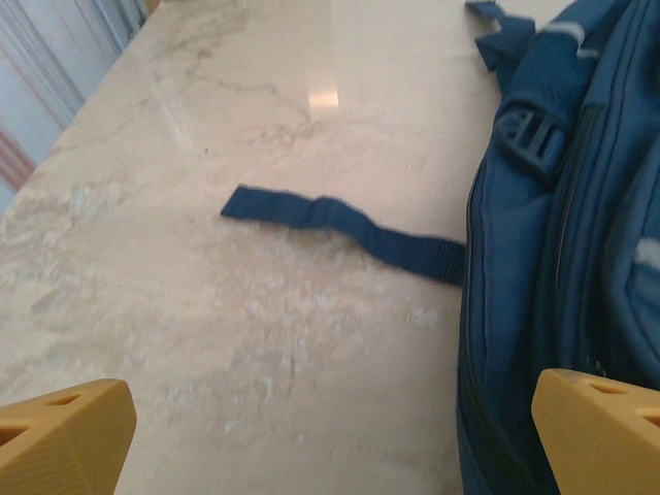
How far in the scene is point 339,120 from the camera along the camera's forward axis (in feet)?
0.96

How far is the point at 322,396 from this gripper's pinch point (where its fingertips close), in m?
0.09

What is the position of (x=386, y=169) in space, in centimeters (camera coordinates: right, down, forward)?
(3.8, -4.8, 25.6)

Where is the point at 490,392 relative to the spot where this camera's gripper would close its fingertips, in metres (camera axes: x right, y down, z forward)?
(0.053, 0.014, 0.037)

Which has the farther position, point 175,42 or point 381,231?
point 175,42

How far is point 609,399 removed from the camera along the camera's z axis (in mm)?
73

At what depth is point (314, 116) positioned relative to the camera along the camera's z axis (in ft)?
0.98

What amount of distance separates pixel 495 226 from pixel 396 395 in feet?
0.27

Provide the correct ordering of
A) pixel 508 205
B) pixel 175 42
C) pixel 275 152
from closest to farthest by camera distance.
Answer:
pixel 508 205 < pixel 275 152 < pixel 175 42

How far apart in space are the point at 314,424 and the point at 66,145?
0.29m

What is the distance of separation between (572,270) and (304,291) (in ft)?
0.39

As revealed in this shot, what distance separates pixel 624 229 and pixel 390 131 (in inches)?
6.89

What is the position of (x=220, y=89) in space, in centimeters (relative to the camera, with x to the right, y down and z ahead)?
(-8.9, -13.0, 33.5)

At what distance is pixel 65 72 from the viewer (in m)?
0.40

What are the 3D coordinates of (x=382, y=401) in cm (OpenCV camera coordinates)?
(2.4, 6.6, 17.0)

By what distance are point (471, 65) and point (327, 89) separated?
0.12 meters

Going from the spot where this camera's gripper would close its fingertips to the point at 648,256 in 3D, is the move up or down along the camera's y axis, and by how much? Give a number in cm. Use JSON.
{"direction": "up", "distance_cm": 3.1}

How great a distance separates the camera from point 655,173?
13.9 cm

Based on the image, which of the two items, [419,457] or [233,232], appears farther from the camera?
[233,232]

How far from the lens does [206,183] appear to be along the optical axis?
0.872 feet

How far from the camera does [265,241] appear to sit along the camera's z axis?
0.754 feet

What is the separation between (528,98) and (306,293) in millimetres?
150

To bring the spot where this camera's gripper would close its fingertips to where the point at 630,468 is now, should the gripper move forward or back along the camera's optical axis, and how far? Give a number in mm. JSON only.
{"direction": "back", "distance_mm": 28}

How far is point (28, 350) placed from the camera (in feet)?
0.67

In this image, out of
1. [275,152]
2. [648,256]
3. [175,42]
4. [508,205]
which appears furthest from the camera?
[175,42]

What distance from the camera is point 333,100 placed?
308 millimetres
